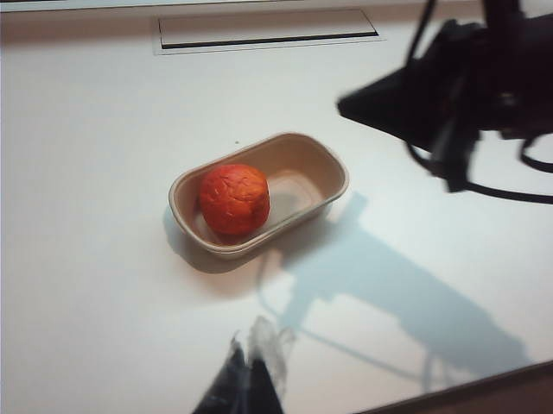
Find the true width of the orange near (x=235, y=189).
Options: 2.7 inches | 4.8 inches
2.7 inches
